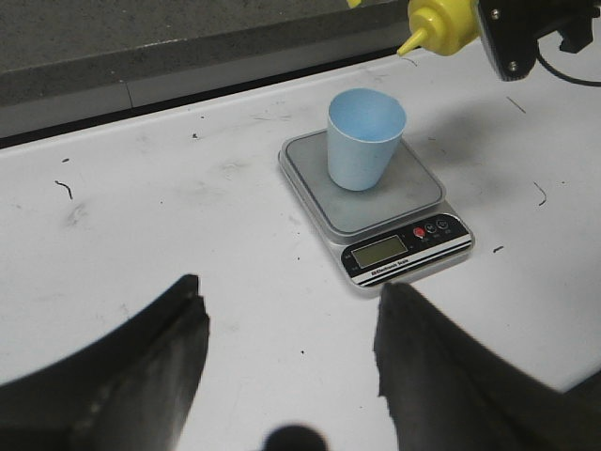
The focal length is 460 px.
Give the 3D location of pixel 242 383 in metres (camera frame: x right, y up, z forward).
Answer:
(-0.049, -0.150, 0.387)

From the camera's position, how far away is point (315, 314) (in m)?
0.431

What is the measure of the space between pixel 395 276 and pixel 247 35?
339 mm

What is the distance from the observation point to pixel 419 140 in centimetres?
59.6

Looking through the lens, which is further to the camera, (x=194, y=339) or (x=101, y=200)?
(x=101, y=200)

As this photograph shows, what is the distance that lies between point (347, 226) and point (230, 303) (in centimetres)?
13.5

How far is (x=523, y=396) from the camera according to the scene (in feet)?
0.227

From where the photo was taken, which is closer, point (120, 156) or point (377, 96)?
point (377, 96)

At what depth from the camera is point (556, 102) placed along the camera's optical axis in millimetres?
665

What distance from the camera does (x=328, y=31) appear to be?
616 millimetres

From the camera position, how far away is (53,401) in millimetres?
64

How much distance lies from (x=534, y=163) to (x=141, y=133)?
49.0 cm

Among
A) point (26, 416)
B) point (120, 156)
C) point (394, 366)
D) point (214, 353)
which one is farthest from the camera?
point (120, 156)

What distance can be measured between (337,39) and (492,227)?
33.0 centimetres

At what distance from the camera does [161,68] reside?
0.548m

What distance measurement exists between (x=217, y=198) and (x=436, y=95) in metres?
0.354

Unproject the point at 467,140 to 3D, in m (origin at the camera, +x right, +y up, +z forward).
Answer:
(0.216, 0.083, 0.601)

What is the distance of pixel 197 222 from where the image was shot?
49.0cm

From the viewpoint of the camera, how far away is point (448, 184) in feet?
1.801

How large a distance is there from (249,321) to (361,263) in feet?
0.391

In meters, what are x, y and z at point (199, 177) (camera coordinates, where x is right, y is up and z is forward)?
(-0.117, 0.032, 0.530)

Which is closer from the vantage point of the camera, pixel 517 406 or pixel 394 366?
pixel 517 406

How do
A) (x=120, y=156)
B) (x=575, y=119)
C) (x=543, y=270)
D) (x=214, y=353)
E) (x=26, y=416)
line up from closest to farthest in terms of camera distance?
(x=26, y=416)
(x=214, y=353)
(x=543, y=270)
(x=120, y=156)
(x=575, y=119)
